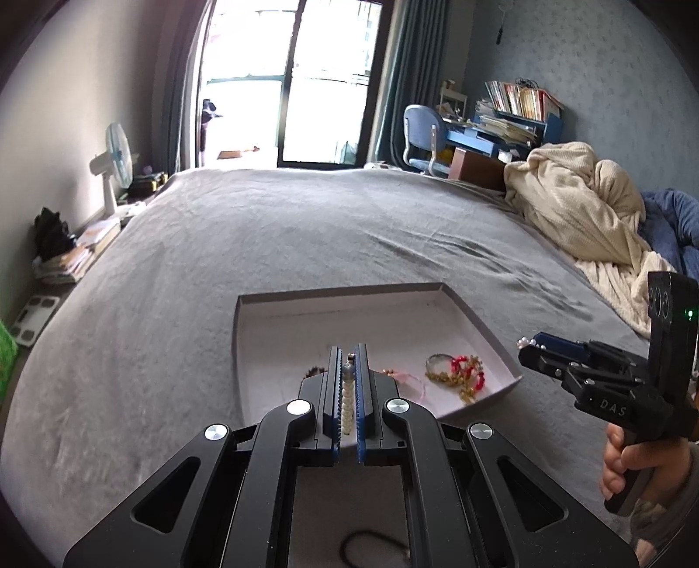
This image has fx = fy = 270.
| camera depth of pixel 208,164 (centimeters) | 231.2 |
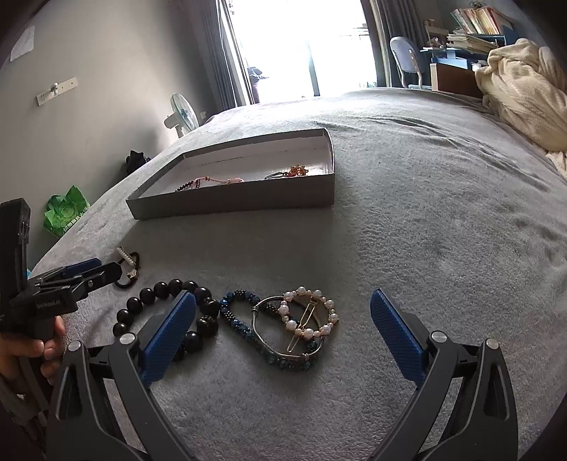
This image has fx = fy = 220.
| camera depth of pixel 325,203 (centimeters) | 22.0 |
